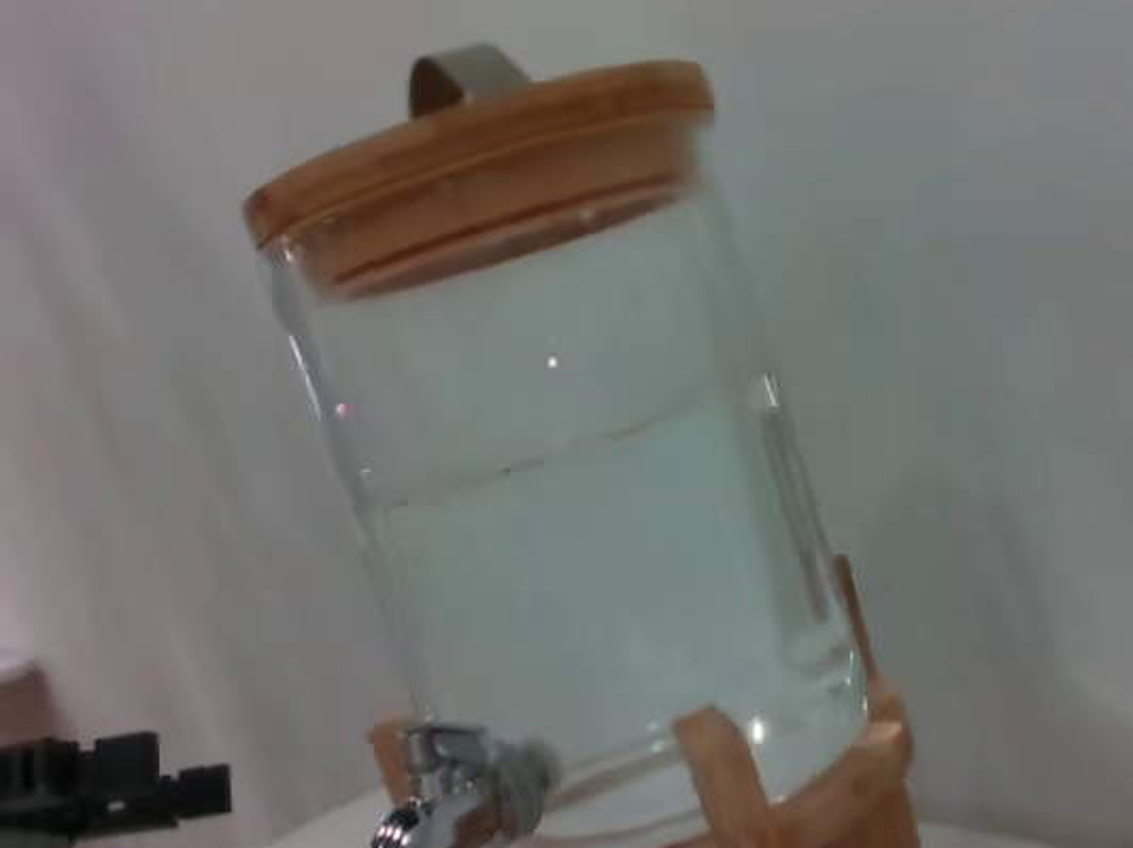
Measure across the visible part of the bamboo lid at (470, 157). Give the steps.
True span: about 14.7 cm
Endpoints: (248, 219), (708, 91)
Apparent span = sqrt((708 - 248)^2 + (219 - 91)^2) = 477 px
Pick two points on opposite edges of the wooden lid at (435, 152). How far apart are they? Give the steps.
True span: about 14.7 cm
Endpoints: (244, 206), (705, 78)
Apparent span = sqrt((705 - 244)^2 + (206 - 78)^2) = 478 px
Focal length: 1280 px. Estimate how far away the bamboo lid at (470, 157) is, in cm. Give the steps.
Distance from the camera = focal length * true span / apparent span = 1280 * 14.7 / 477 = 39.4 cm
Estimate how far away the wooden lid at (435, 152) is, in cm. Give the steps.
Distance from the camera = focal length * true span / apparent span = 1280 * 14.7 / 478 = 39.4 cm
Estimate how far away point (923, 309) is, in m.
0.53
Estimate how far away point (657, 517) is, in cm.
39.4
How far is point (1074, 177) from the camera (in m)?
0.46
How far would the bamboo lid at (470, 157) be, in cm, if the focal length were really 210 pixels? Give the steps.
Distance from the camera = focal length * true span / apparent span = 210 * 14.7 / 477 = 6.5 cm
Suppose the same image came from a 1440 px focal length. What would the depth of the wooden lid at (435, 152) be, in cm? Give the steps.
Distance from the camera = focal length * true span / apparent span = 1440 * 14.7 / 478 = 44.3 cm
